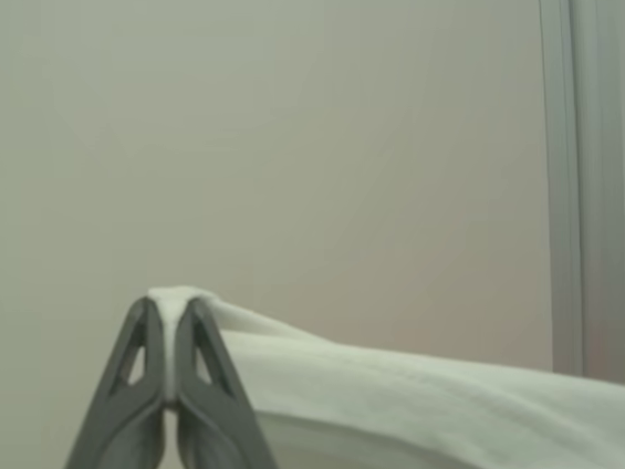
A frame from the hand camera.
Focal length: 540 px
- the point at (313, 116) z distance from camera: 51.4cm.
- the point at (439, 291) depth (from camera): 53.0cm.
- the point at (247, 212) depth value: 49.6cm.
